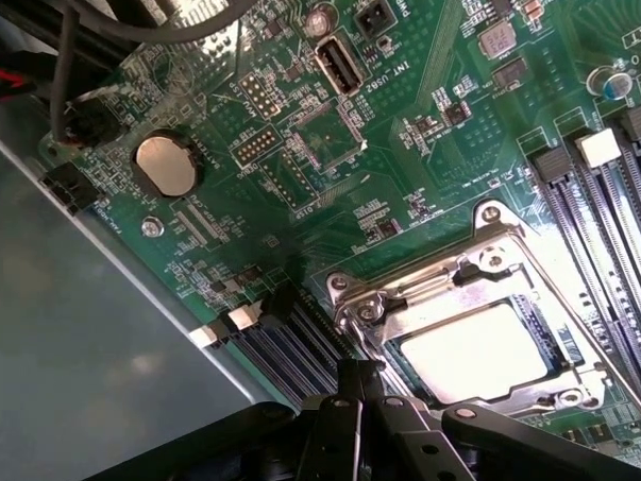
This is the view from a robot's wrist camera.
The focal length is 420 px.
Camera-to-spot at 585,359 range, in centimeters?
14.8
how about the motherboard at 411,144, is it farther than 5.2 cm from the camera
Write 1 for yes and 0 for no.
1
Could you estimate how far the spot at 579,171 is from the camera, in centimeters?
11.4
Identify the one closer to the camera: the spot at 433,332 or the spot at 411,144.
spot at 411,144
